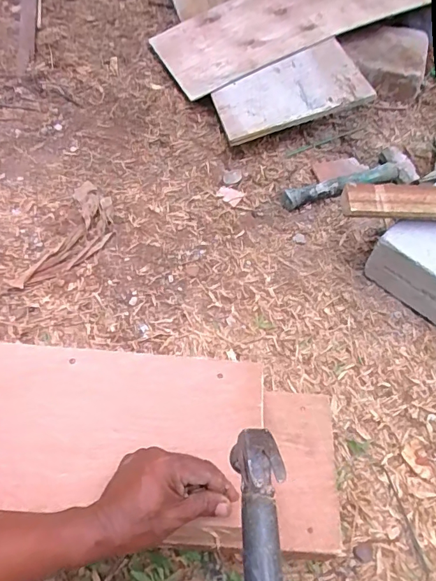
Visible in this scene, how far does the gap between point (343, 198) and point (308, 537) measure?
19.42 inches

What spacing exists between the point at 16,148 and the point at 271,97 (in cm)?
56.4

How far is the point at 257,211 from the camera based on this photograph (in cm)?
91.6

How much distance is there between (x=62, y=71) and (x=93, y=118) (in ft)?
0.855

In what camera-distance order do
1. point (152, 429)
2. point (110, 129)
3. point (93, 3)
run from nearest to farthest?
point (152, 429) → point (110, 129) → point (93, 3)

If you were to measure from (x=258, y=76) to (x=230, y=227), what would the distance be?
41.3cm

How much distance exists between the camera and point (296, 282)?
2.660 feet

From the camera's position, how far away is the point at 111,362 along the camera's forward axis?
551mm

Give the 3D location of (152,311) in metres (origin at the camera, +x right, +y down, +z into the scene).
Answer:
(-0.109, 0.036, 0.767)

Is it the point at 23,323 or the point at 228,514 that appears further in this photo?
the point at 23,323

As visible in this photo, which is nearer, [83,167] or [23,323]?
[23,323]

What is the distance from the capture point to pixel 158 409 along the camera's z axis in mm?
517

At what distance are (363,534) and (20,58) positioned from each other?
1.353 metres

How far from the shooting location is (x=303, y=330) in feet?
2.482

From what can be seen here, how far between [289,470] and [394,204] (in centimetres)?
44.4

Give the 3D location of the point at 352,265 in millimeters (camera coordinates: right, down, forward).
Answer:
(247, -46, 842)

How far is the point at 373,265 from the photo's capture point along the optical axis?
80.2 cm

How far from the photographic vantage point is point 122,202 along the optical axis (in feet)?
2.950

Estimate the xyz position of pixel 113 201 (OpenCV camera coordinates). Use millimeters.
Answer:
(-204, -174, 897)

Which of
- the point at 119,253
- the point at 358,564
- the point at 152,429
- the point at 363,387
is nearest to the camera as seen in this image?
the point at 152,429

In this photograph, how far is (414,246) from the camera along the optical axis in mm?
737

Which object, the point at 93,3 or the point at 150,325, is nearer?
the point at 150,325

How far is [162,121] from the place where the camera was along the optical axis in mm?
1059
